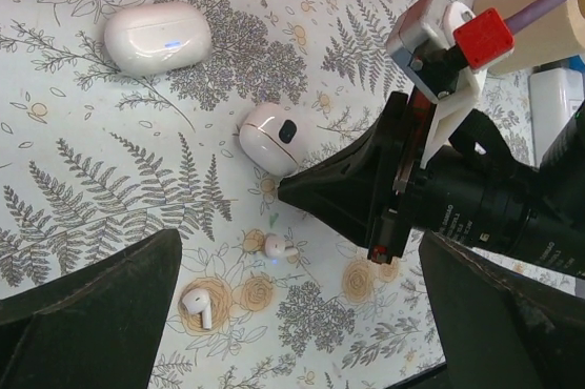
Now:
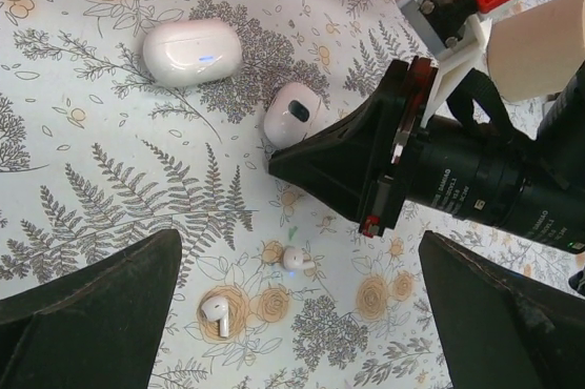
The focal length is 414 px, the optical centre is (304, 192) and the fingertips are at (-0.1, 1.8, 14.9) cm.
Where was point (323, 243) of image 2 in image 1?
[306, 229]
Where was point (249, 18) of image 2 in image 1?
out of view
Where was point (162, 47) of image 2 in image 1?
[125, 34]
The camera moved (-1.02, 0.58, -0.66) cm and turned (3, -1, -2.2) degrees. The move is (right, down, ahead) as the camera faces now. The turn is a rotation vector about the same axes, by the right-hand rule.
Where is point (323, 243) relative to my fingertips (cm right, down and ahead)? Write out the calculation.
Match in image 1: (306, 229)
Lens distortion: small
Without the rotation = (306, 229) rotated by (-3, 1, 2.2) degrees = (311, 251)
Shift in x = 311 - 323 = -12 px
Pixels from centre = 311 - 304 = 7 px
Depth = (focal length × move right - pixels from centre × move ahead) / shift = (414 × (-1.02) - 7 × (-0.66)) / (-12) = (-422.28 - (-4.62)) / (-12) = -417.66 / (-12) = 34.8 cm
Right of the camera = (x - centre x) × depth / focal length = (323 - 304) × 34.8 / 414 = 1.6 cm
Down from the camera = (y - centre y) × depth / focal length = (243 - 192) × 34.8 / 414 = 4.3 cm
Offset = (right, down, depth) - fingertips = (1.6, 4.3, 34.8) - (-0.1, 1.8, 14.9) = (1.7, 2.5, 19.9) cm
Would closing now pinch that exact spot? no
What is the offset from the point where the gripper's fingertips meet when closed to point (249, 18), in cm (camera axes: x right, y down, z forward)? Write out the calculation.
Match in image 1: out of view, so can't triangulate
Depth ≈ 31.4 cm
Right of the camera = (x - centre x) × depth / focal length = (249 - 304) × 31.4 / 414 = -4.2 cm
Down from the camera = (y - centre y) × depth / focal length = (18 - 192) × 31.4 / 414 = -13.2 cm
Offset = (right, down, depth) - fingertips = (-4.2, -13.2, 31.4) - (-0.1, 1.8, 14.9) = (-4.1, -15.0, 16.5) cm
Would closing now pinch that exact spot? no
